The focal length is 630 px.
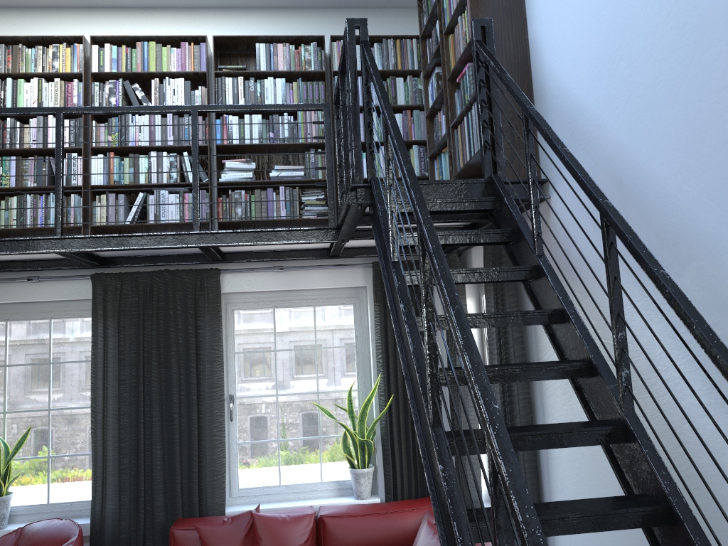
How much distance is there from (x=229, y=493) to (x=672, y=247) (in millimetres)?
3854

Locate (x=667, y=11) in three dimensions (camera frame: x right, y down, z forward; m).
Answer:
(0.98, -0.76, 2.02)

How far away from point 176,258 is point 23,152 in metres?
1.33

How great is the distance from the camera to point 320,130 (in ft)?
15.8

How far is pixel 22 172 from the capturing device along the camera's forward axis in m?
4.55

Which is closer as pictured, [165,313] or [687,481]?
[687,481]

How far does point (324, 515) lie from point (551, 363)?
114 inches

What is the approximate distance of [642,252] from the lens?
1.69 m

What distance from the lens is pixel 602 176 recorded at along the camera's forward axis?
2489mm

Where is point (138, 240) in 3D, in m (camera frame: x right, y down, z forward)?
(-1.40, -0.04, 3.92)

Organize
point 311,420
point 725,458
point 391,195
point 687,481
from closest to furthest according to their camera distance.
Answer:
point 725,458 → point 687,481 → point 391,195 → point 311,420

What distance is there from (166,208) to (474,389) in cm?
376

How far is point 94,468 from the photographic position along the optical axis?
14.7 feet

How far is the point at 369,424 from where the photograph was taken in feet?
16.2

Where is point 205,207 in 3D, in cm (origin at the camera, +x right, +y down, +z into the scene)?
(-117, -30, 465)

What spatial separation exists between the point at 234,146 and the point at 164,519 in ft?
9.00

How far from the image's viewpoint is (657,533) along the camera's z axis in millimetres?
1678

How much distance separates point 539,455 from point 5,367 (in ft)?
12.7

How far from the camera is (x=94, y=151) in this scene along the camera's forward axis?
4.68 m

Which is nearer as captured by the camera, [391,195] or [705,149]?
[705,149]

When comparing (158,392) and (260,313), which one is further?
(260,313)

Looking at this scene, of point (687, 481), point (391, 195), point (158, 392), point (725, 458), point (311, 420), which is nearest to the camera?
point (725, 458)

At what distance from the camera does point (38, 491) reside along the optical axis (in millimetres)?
4639
